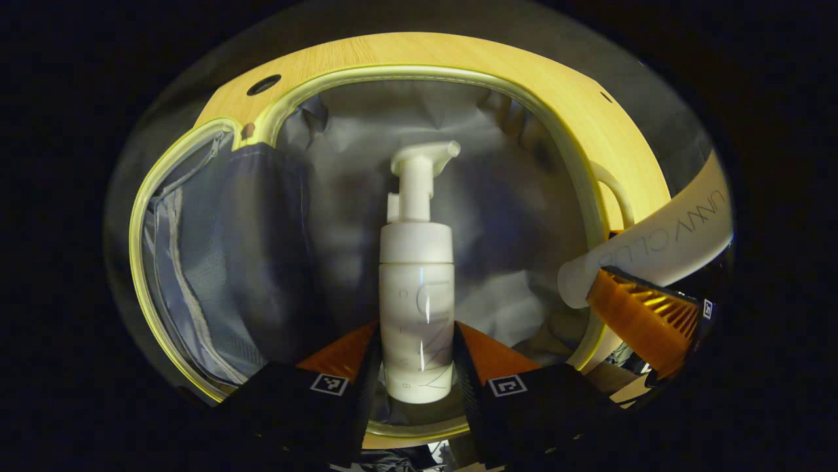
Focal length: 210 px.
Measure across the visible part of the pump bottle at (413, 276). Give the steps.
Actual span ≈ 3.9 cm
Edge pixels: (379, 276), (454, 278)
Apparent span = √((454 - 379)² + (278 - 276)²) = 75 px
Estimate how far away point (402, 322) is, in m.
0.096
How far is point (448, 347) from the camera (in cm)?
10.1
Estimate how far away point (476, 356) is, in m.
0.084
